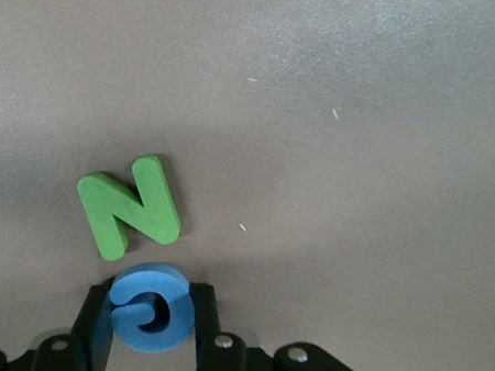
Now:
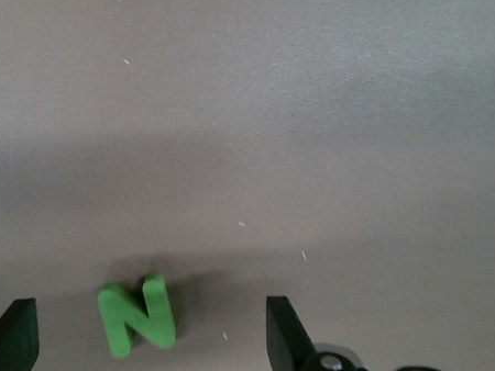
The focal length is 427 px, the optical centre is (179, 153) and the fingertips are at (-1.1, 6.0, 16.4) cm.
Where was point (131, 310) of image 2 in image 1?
[120, 199]
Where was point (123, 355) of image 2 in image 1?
[116, 257]
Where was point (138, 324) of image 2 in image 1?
[130, 215]
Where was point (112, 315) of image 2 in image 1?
[97, 206]
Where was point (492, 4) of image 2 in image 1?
out of view
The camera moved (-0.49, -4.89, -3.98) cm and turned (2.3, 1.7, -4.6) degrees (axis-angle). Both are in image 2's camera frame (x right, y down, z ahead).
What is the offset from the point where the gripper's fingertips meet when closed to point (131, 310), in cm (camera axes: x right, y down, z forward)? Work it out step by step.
In image 1: (120, 199)
Lens distortion: small
Without the rotation = (120, 199) rotated by (-2.3, -1.7, 4.6) degrees = (102, 211)
Shift in y = 211 − 310 = -99 px
Pixels from centre = 211 − 153 = 58 px
Depth = (focal length × move down − pixels from centre × move ahead) ÷ shift = (427 × (-4.89) − 58 × (-3.98)) ÷ (-99) = (-2088.03 − (-230.84)) ÷ (-99) = -1857.19 ÷ (-99) = 18.8 cm
Right of the camera = (x − centre x) × depth ÷ focal length = (131 − 179) × 18.8 ÷ 427 = -2.1 cm
Down from the camera = (y − centre y) × depth ÷ focal length = (310 − 153) × 18.8 ÷ 427 = 6.9 cm
Offset = (right, down, depth) − fingertips = (-2.1, 6.9, 18.8) − (-1.1, 6.0, 16.4) = (-1.0, 0.9, 2.4) cm
Between the fingers? no
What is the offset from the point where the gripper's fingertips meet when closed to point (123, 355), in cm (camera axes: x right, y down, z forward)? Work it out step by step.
In image 1: (116, 257)
Lens distortion: small
Without the rotation = (116, 257) rotated by (-2.3, -1.7, 4.6) degrees = (93, 270)
Shift in y = 270 − 355 = -85 px
Pixels from centre = 270 − 153 = 117 px
Depth = (focal length × move down − pixels from centre × move ahead) ÷ shift = (427 × (-4.89) − 117 × (-3.98)) ÷ (-85) = (-2088.03 − (-465.66)) ÷ (-85) = -1622.37 ÷ (-85) = 19.1 cm
Right of the camera = (x − centre x) × depth ÷ focal length = (123 − 179) × 19.1 ÷ 427 = -2.5 cm
Down from the camera = (y − centre y) × depth ÷ focal length = (355 − 153) × 19.1 ÷ 427 = 9.0 cm
Offset = (right, down, depth) − fingertips = (-2.5, 9.0, 19.1) − (-1.1, 6.0, 16.4) = (-1.4, 3.0, 2.7) cm
Between the fingers? no
